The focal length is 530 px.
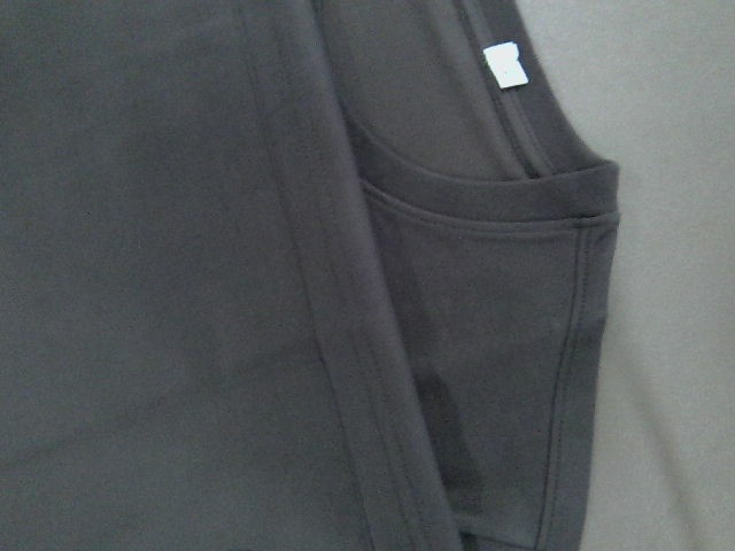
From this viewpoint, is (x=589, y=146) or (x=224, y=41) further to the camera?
(x=224, y=41)

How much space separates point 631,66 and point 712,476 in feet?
0.524

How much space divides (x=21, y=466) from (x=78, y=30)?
7.96 inches

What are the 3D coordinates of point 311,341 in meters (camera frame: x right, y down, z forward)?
(-0.024, 0.028, 0.220)

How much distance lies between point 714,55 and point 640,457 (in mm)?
158

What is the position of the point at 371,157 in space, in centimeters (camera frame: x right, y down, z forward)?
(0.1, -4.9, 22.3)

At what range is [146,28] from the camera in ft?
0.803

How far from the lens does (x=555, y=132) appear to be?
0.213 m

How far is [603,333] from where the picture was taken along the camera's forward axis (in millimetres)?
204

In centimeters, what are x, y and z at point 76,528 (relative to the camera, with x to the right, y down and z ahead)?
(-12.6, 11.0, 22.7)

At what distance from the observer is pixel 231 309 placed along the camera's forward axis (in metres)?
0.227

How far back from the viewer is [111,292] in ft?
0.772

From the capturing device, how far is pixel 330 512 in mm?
212

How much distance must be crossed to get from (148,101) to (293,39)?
72 millimetres

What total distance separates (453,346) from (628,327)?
2.63 inches

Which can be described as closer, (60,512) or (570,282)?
(570,282)

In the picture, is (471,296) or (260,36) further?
(260,36)

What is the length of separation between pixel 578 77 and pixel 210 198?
16.1 cm

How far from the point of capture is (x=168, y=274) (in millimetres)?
232

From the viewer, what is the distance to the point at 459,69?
220 millimetres

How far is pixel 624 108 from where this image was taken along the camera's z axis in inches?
8.28
